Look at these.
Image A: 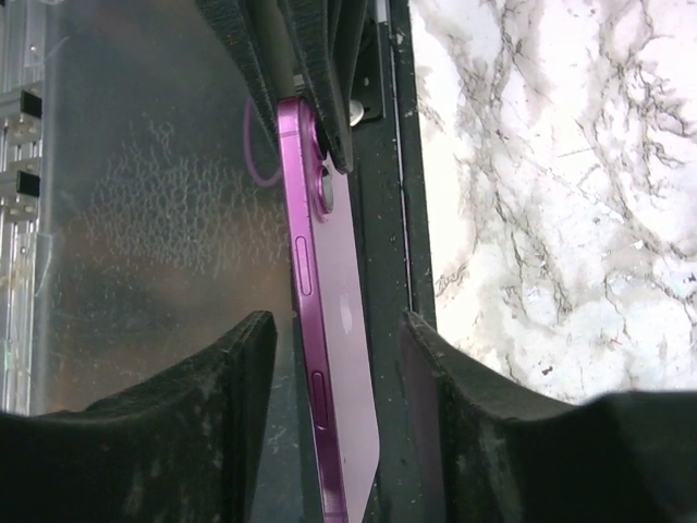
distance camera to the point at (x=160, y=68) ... 548 mm
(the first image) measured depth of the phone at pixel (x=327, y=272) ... 135 mm
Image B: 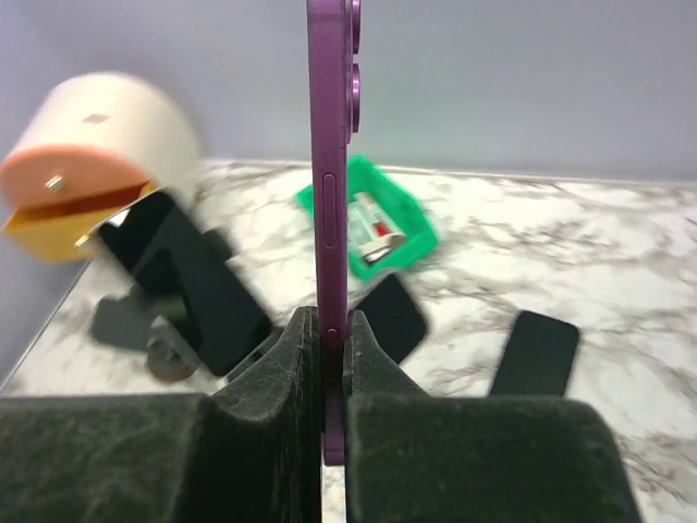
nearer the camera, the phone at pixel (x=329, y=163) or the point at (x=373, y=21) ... the phone at pixel (x=329, y=163)
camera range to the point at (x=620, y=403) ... 456 mm
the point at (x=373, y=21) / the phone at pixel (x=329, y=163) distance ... 513 mm
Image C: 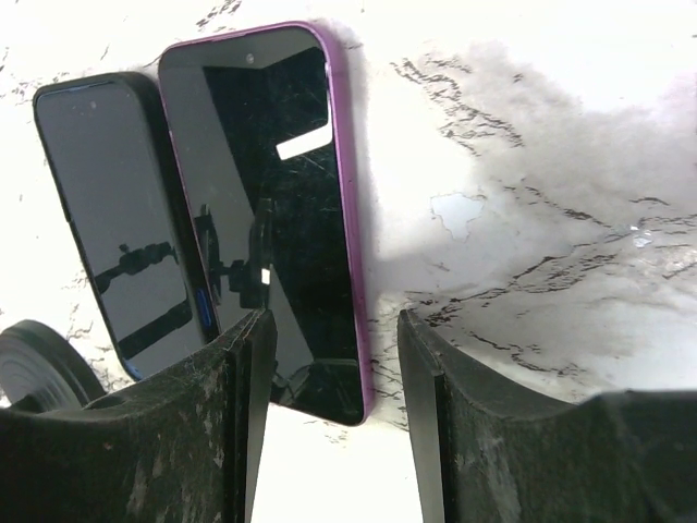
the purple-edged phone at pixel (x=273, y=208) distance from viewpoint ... 149 mm
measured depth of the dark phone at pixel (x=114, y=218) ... 188 mm
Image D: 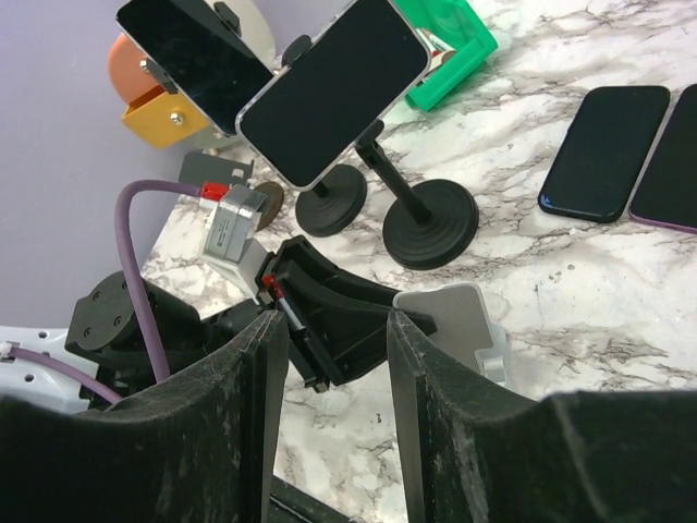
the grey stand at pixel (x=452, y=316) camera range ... 315 mm
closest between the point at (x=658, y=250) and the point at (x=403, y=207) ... the point at (x=658, y=250)
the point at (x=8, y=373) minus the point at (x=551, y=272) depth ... -94 mm
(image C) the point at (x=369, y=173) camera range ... 138 mm
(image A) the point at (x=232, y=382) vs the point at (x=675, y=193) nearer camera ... the point at (x=232, y=382)
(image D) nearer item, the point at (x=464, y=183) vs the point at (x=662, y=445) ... the point at (x=662, y=445)
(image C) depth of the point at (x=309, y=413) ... 183 mm
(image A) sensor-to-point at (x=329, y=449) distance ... 127 mm
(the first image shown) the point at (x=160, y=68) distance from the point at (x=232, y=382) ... 577 mm
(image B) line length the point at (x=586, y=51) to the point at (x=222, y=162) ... 630 mm
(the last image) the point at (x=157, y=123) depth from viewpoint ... 702 mm
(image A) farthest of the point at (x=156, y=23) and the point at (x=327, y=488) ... the point at (x=156, y=23)
